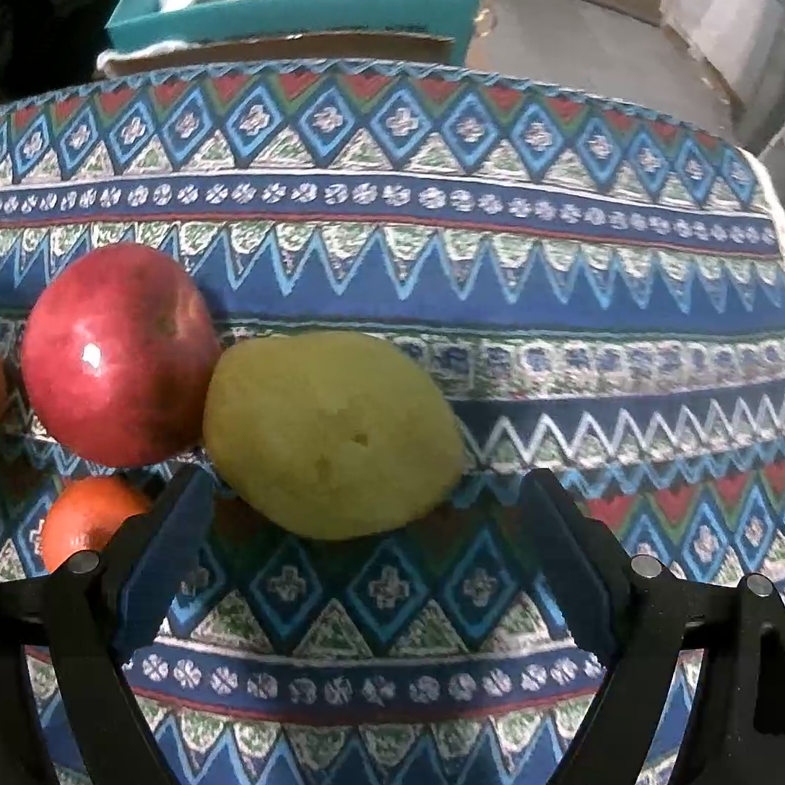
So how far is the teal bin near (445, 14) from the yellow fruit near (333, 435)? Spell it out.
three hundred ninety-seven millimetres
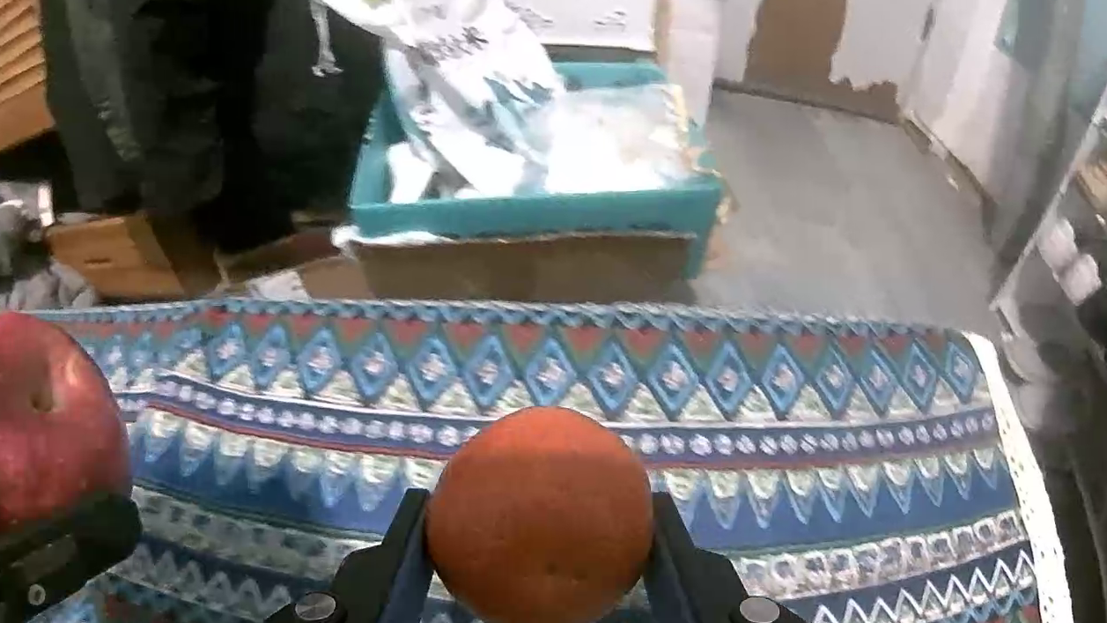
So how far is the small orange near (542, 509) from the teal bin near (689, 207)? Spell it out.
four hundred fifty millimetres
